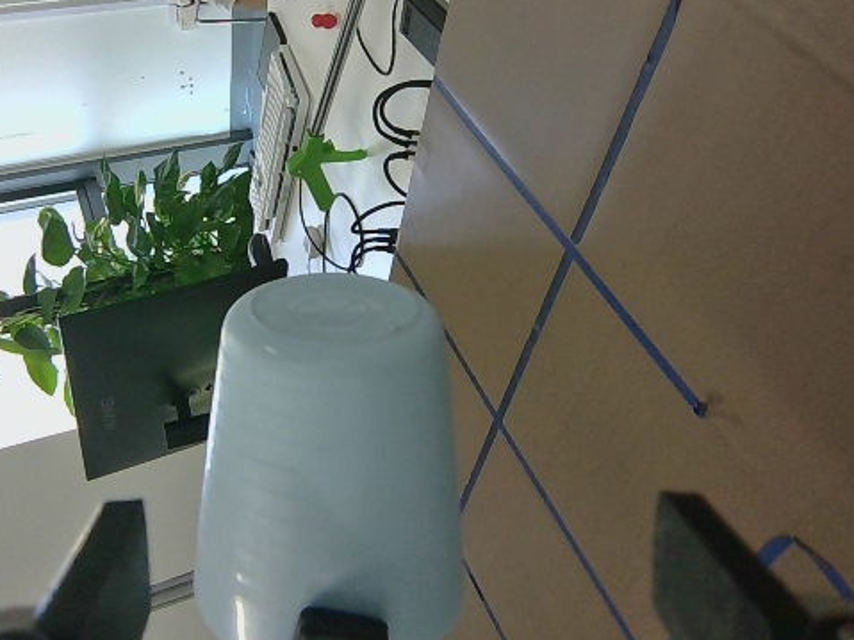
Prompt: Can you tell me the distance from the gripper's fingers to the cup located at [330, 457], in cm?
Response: 5.1cm

